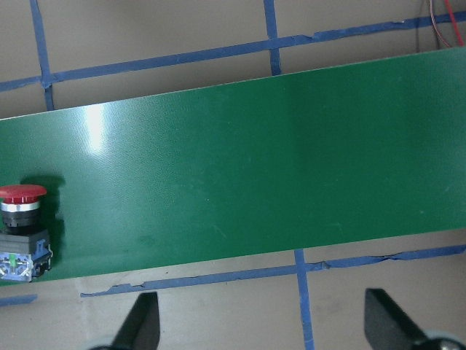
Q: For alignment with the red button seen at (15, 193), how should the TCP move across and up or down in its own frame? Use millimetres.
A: left: 195 millimetres; up: 31 millimetres
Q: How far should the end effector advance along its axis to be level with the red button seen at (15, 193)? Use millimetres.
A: approximately 121 millimetres
